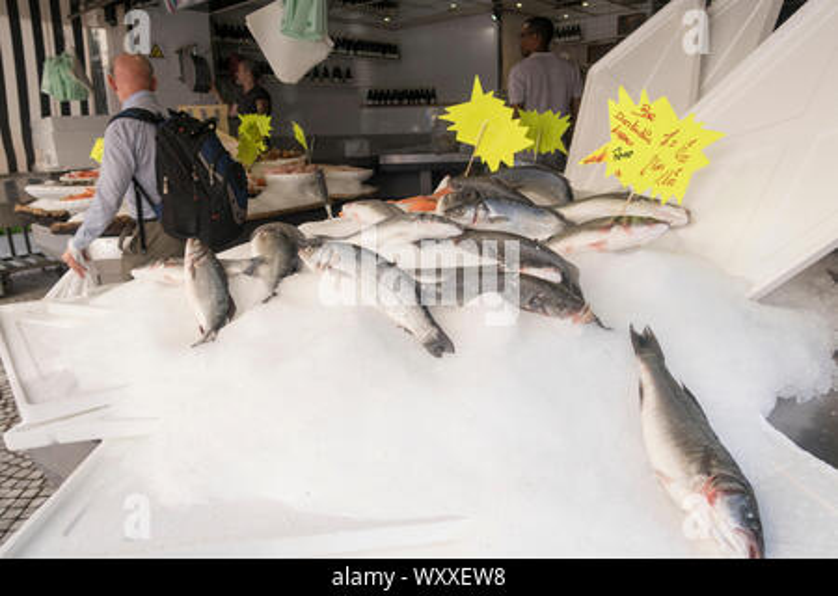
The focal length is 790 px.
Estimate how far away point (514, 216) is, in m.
1.761
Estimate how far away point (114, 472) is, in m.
1.351
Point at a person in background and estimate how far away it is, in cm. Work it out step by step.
Location: (127, 170)
Edge pixels: (123, 278), (136, 56)
Size in pixels = √((136 - 123)² + (278 - 56)²) = 222 px
Real size ≈ 73.9 cm
Distance = focal length × real size / size in pixels = 790 × 73.9 / 222 = 263.0 cm
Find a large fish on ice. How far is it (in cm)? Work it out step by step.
Location: (693, 457)
Edge pixels: (632, 328), (749, 557)
Size in pixels = √((749 - 632)² + (557 - 328)²) = 257 px
Real size ≈ 41.6 cm
Distance = focal length × real size / size in pixels = 790 × 41.6 / 257 = 127.9 cm
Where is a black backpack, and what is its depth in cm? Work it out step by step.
Location: (192, 181)
Edge pixels: (153, 112), (224, 244)
Size in pixels = √((224 - 153)² + (244 - 112)²) = 150 px
Real size ≈ 51.3 cm
Distance = focal length × real size / size in pixels = 790 × 51.3 / 150 = 270.2 cm
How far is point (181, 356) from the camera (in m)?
1.487
